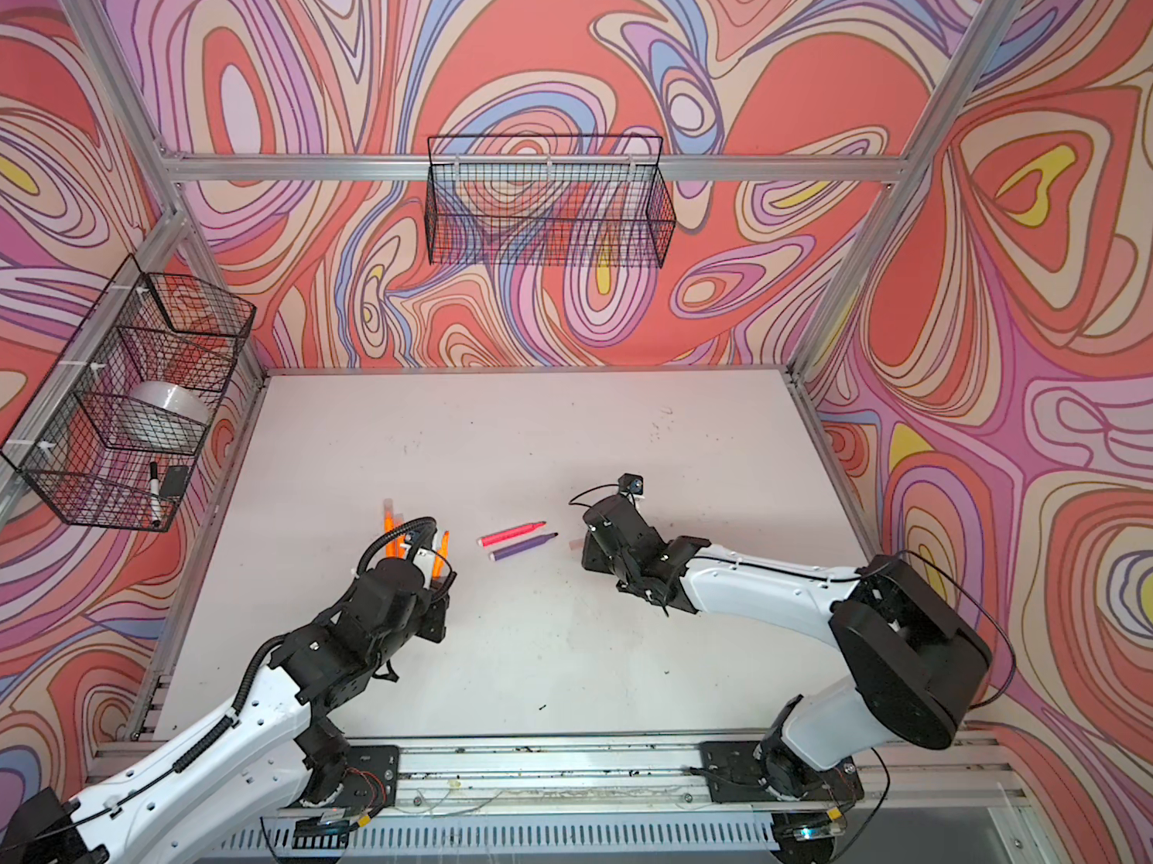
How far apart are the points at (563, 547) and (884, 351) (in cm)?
68.9
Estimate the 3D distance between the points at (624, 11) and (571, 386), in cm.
69.3
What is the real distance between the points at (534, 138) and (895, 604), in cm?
81.4
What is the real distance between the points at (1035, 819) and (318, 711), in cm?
91.1
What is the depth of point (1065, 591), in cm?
67.7
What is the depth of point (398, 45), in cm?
81.9
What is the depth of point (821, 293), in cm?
115.6
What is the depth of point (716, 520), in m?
1.01
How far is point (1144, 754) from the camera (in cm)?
59.7
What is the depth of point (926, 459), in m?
0.91
